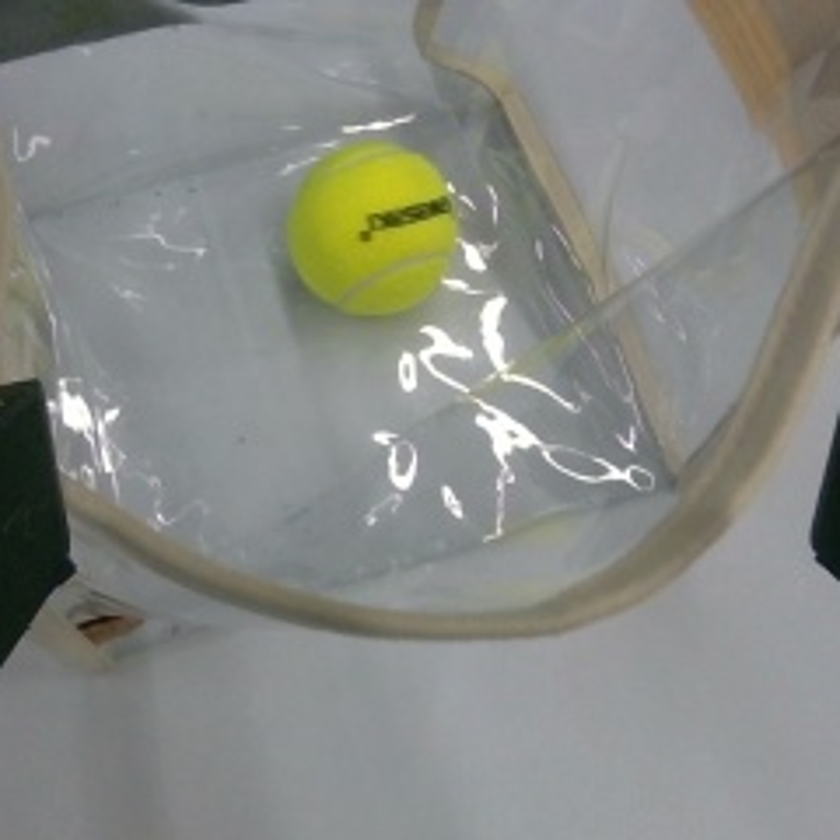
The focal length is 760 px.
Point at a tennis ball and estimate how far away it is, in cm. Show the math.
Position in the image: (372, 222)
Opposite edges: (372, 141), (372, 313)
Apparent size = 313 - 141 = 172 px
Real size ≈ 6.6 cm
Depth = focal length · real size / apparent size = 760 · 6.6 / 172 = 29.2 cm
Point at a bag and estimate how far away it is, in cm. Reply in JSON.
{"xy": [449, 470], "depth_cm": 30.9}
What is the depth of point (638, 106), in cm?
35.6
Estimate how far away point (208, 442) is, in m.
0.311
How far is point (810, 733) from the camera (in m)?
0.283
